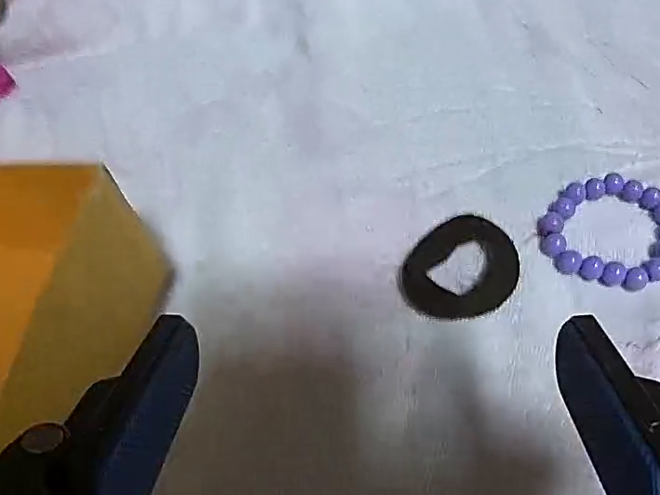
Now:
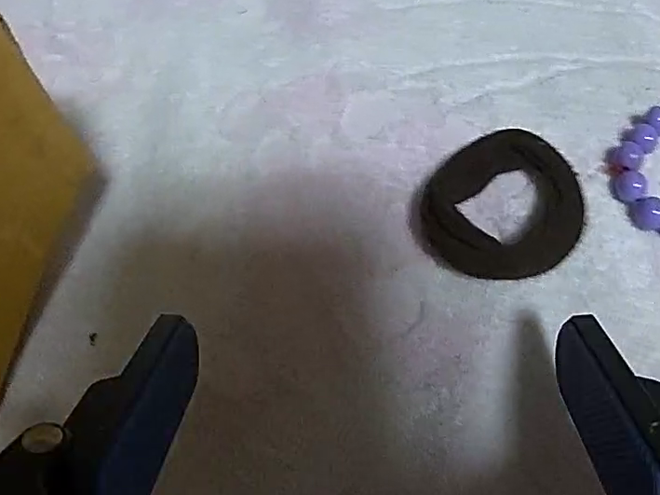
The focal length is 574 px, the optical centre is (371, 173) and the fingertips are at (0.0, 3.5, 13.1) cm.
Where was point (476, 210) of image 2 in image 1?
[443, 272]
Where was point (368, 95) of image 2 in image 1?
[364, 198]
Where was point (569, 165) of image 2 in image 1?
[507, 235]
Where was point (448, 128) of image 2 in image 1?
[422, 217]
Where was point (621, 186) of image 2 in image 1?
[547, 245]
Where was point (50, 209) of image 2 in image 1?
[143, 303]
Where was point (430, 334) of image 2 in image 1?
[411, 364]
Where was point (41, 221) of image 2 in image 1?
[138, 307]
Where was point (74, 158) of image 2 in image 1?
[157, 264]
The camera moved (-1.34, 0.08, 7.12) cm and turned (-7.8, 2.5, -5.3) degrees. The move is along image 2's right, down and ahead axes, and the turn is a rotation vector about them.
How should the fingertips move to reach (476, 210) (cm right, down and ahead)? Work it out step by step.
Same point in image 1: (443, 272)
Lens distortion: small
With the camera's turn undone = (443, 272) rotated by (7.8, -2.5, 5.3) degrees = (411, 198)
Shift in x = 411 − 476 = -65 px
Pixels from centre = 411 − 371 = 40 px
Depth = (focal length × move right − pixels from centre × move ahead) / shift = (574 × (-1.34) − 40 × 7.12) / (-65) = (-769.16 − 284.8) / (-65) = -1053.96 / (-65) = 16.2 cm
Right of the camera = (x − centre x) × depth / focal length = (476 − 371) × 16.2 / 574 = 3.0 cm
Down from the camera = (y − centre y) × depth / focal length = (210 − 173) × 16.2 / 574 = 1.0 cm
Offset = (right, down, depth) − fingertips = (3.0, 1.0, 16.2) − (0.0, 3.5, 13.1) = (3.0, -2.5, 3.1) cm
If I closed now, would that point be between the fingertips? no
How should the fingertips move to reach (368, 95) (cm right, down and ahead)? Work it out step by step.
Same point in image 1: (364, 198)
Lens distortion: small
With the camera's turn undone = (364, 198) rotated by (7.8, -2.5, 5.3) degrees = (340, 118)
Shift in x = 340 − 368 = -28 px
Pixels from centre = 340 − 371 = -31 px
Depth = (focal length × move right − pixels from centre × move ahead) / shift = (574 × (-1.34) − (-31) × 7.12) / (-28) = (-769.16 − (-220.72)) / (-28) = -548.44 / (-28) = 19.6 cm
Right of the camera = (x − centre x) × depth / focal length = (368 − 371) × 19.6 / 574 = -0.1 cm
Down from the camera = (y − centre y) × depth / focal length = (95 − 173) × 19.6 / 574 = -2.7 cm
Offset = (right, down, depth) − fingertips = (-0.1, -2.7, 19.6) − (0.0, 3.5, 13.1) = (-0.1, -6.2, 6.5) cm
If I closed now, would that point be between the fingertips? no
